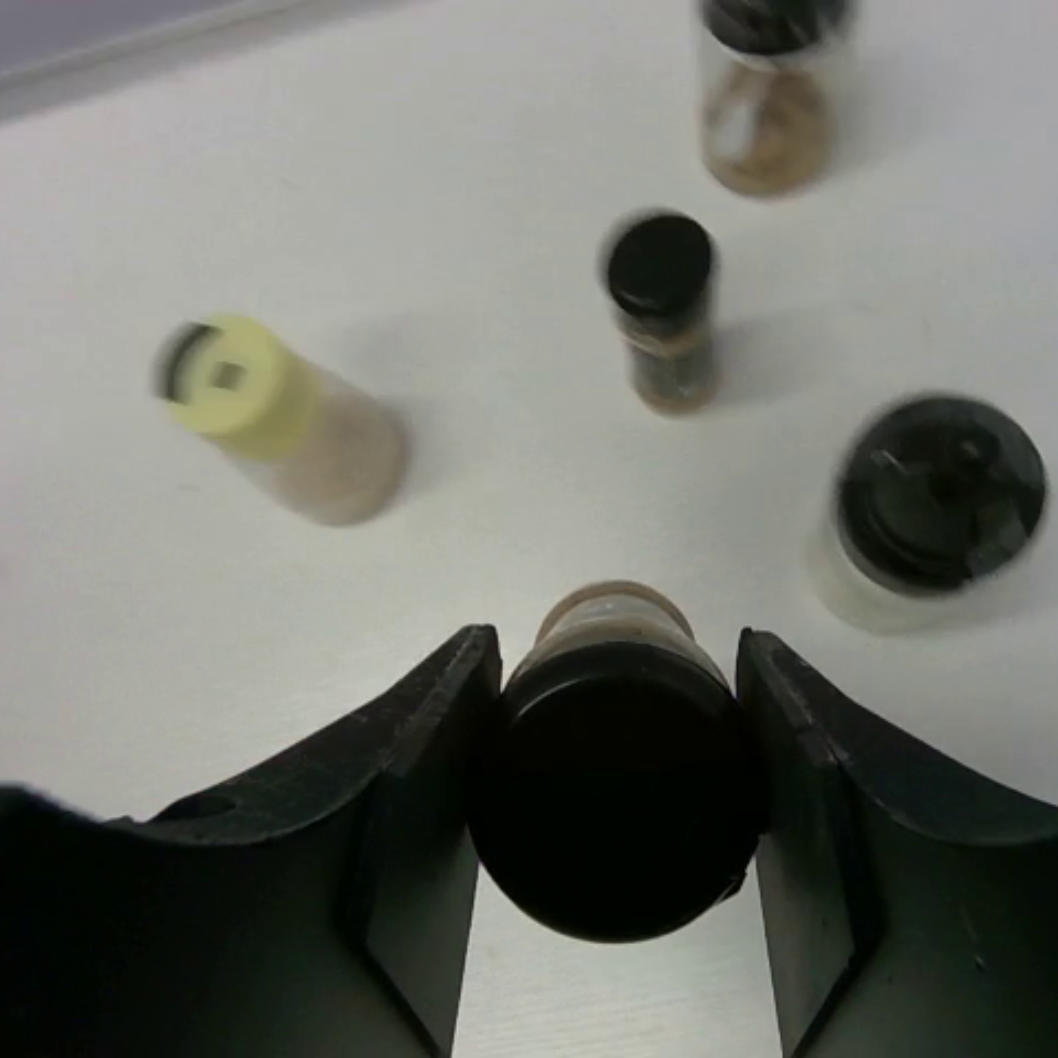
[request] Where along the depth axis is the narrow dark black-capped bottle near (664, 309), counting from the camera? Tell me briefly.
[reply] Maybe 301 mm.
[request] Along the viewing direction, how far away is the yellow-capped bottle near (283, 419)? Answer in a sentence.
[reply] The yellow-capped bottle near (283, 419) sits about 311 mm away.
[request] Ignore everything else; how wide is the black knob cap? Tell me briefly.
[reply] 65 mm
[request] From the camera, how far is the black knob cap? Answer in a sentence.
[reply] That's 263 mm.
